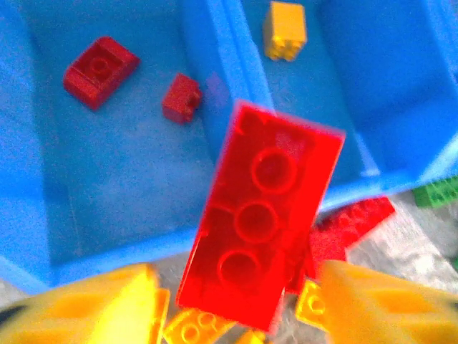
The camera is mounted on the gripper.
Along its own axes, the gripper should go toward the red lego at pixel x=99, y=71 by 4.6 in left and 1.8 in up.
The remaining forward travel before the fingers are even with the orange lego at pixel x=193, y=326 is 3.0 in.
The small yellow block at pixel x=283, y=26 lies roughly 9.7 in from the fingertips.
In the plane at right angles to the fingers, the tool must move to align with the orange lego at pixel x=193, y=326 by 1.3 in left and 5.1 in down.
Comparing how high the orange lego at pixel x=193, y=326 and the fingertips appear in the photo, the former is lower.
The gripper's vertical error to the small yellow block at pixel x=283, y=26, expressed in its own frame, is 3.2 in up.
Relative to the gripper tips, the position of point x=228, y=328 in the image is lower.
